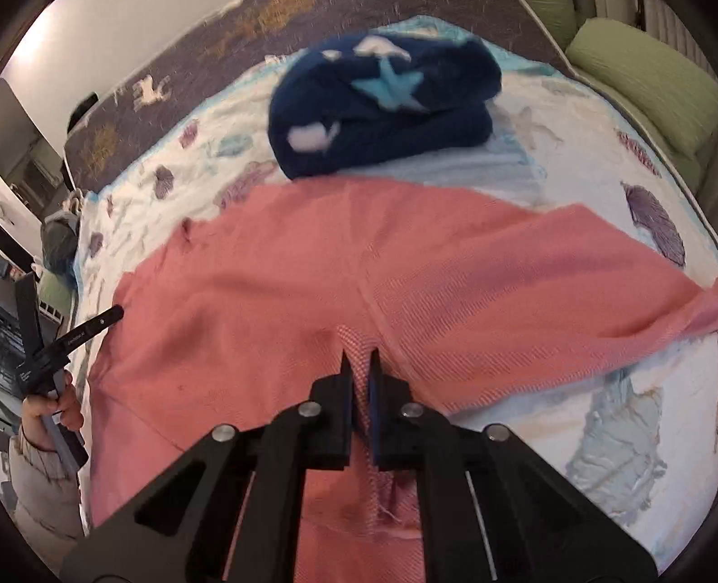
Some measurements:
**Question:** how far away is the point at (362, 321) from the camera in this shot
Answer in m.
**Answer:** 0.141 m

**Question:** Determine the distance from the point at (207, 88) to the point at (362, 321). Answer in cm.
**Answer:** 90.3 cm

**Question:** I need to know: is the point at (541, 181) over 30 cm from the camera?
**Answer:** No

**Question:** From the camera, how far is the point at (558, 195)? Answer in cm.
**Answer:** 16.7 cm

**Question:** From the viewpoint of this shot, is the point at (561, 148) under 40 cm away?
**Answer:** Yes

